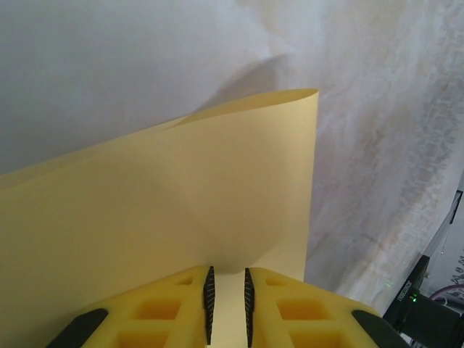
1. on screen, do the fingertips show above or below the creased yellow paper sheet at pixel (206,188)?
below
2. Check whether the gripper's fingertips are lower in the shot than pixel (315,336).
no
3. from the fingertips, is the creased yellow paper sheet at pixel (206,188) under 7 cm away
yes
